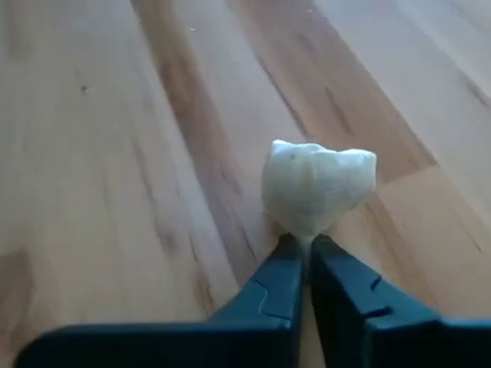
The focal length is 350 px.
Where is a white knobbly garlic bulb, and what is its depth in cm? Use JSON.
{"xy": [317, 178], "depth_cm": 9.6}
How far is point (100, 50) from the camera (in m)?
0.153
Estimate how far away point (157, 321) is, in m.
0.100
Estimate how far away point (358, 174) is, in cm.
9.8
